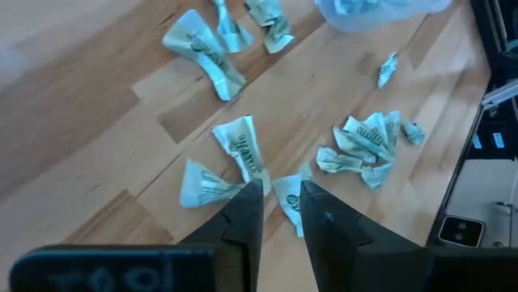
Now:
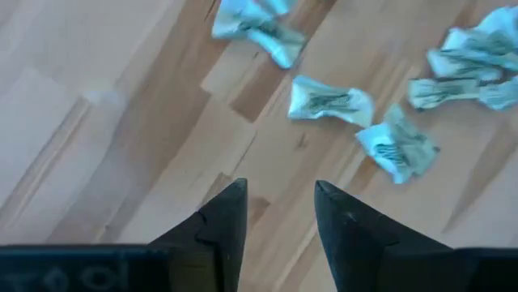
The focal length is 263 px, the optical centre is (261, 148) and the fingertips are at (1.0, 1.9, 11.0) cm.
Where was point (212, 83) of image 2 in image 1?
[143, 89]
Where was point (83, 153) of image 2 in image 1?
out of view
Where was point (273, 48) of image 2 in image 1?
[218, 78]
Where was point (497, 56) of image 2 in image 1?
[375, 145]
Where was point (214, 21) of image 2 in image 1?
[167, 32]
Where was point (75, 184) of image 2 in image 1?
out of view
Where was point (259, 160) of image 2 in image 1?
[174, 185]
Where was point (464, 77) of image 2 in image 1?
[354, 155]
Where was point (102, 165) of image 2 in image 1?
out of view
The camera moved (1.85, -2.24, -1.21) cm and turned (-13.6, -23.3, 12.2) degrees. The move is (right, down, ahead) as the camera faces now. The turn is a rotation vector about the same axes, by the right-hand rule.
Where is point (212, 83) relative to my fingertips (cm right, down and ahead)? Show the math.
Match in image 1: (143, 89)
Lens distortion: small
With the camera's turn undone = (143, 89) rotated by (13.6, 23.3, -12.2) degrees = (237, 43)
Shift in y = 43 - 83 = -40 px
Pixels from centre = 43 - 148 = -105 px
Depth = (focal length * move down - pixels from centre * move ahead) / shift = (263 * (-2.24) - (-105) * (-1.21)) / (-40) = (-589.12 - 127.05) / (-40) = -716.17 / (-40) = 17.9 cm
Right of the camera = (x - centre x) * depth / focal length = (212 - 261) * 17.9 / 263 = -3.3 cm
Down from the camera = (y - centre y) * depth / focal length = (83 - 148) * 17.9 / 263 = -4.4 cm
From the fingertips = (right, down, depth) - fingertips = (-3.3, -4.4, 17.9) - (1.0, 1.9, 11.0) = (-4.3, -6.3, 6.9) cm
If I closed now, would that point be between the fingertips? no
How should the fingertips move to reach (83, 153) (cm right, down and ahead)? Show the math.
Match in image 1: out of view, so can't triangulate
Depth ~ 16.3 cm
Right of the camera = (x - centre x) * depth / focal length = (83 - 261) * 16.3 / 263 = -11.0 cm
Down from the camera = (y - centre y) * depth / focal length = (153 - 148) * 16.3 / 263 = 0.3 cm
From the fingertips = (right, down, depth) - fingertips = (-11.0, 0.3, 16.3) - (1.0, 1.9, 11.0) = (-12.0, -1.6, 5.3) cm
If I closed now, would that point be between the fingertips? no
